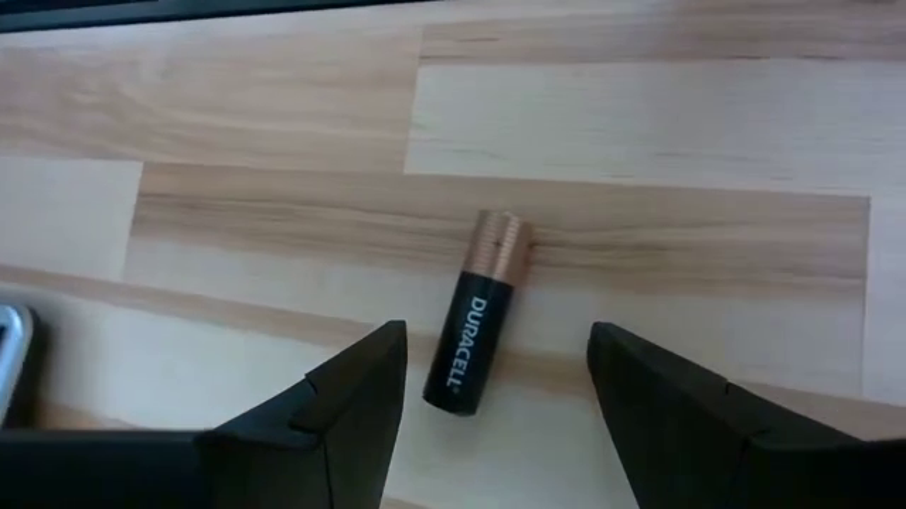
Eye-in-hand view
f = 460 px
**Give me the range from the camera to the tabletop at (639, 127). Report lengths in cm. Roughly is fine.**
That's 11 cm.

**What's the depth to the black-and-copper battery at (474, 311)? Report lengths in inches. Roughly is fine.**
4 in, roughly.

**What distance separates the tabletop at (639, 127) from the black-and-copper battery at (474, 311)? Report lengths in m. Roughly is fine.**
That's roughly 0.06 m.

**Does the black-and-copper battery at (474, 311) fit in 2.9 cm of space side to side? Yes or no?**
yes

